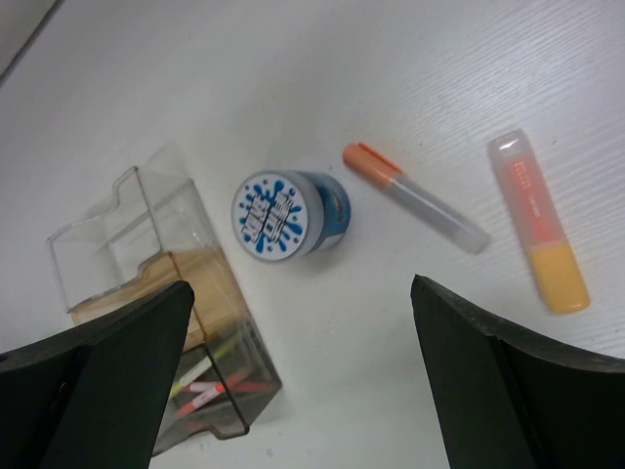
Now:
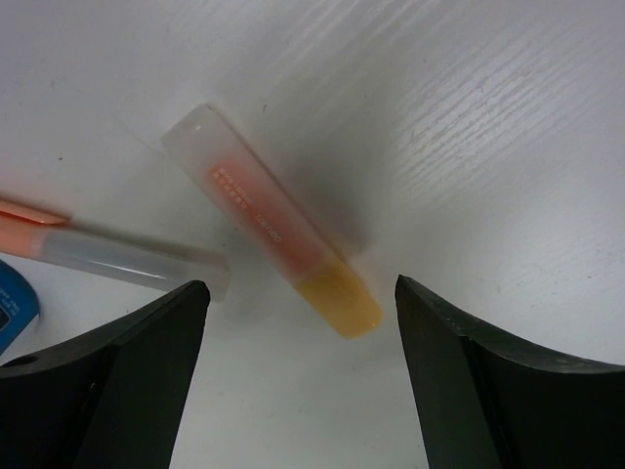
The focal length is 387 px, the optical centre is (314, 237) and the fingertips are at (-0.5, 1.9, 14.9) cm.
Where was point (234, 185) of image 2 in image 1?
[525, 173]
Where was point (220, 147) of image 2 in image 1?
[523, 152]
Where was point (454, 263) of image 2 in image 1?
out of view
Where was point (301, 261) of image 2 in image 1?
[544, 234]
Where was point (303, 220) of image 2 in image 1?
[555, 211]
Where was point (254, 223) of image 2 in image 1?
[526, 199]
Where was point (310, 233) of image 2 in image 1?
[557, 219]
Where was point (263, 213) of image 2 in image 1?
[534, 195]
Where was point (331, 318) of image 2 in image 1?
[547, 289]
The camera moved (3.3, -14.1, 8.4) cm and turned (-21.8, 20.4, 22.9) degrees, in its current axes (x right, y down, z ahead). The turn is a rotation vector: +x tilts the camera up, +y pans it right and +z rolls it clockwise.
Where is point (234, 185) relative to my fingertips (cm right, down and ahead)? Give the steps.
Same point in image 1: (525, 173)
Lens distortion: small
Without the rotation = (525, 173) rotated by (21.8, -20.4, -22.9) degrees = (320, -37)
Disparity in y = -37 − 185 = -222 px
Pixels from centre = -37 − 237 = -274 px
Depth = (focal length × move down − pixels from centre × move ahead) / disparity = (387 × (-14.1) − (-274) × 8.4) / (-222) = (-5456.7 − (-2301.6)) / (-222) = -3155.1 / (-222) = 14.2 cm
Right of the camera = (x − centre x) × depth / focal length = (234 − 314) × 14.2 / 387 = -2.9 cm
Down from the camera = (y − centre y) × depth / focal length = (185 − 237) × 14.2 / 387 = -1.9 cm
From the fingertips = (right, down, depth) − fingertips = (-2.9, -1.9, 14.2) − (-0.5, 1.9, 14.9) = (-2.4, -3.8, -0.7) cm
Between the fingers? no
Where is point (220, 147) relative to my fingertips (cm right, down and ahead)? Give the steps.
Same point in image 1: (523, 152)
Lens distortion: small
Without the rotation = (523, 152) rotated by (21.8, -20.4, -22.9) degrees = (311, -62)
Disparity in y = -62 − 147 = -209 px
Pixels from centre = -62 − 237 = -299 px
Depth = (focal length × move down − pixels from centre × move ahead) / disparity = (387 × (-14.1) − (-299) × 8.4) / (-209) = (-5456.7 − (-2511.6)) / (-209) = -2945.1 / (-209) = 14.1 cm
Right of the camera = (x − centre x) × depth / focal length = (220 − 314) × 14.1 / 387 = -3.4 cm
Down from the camera = (y − centre y) × depth / focal length = (147 − 237) × 14.1 / 387 = -3.3 cm
From the fingertips = (right, down, depth) − fingertips = (-3.4, -3.3, 14.1) − (-0.5, 1.9, 14.9) = (-2.9, -5.2, -0.8) cm
Between the fingers? no
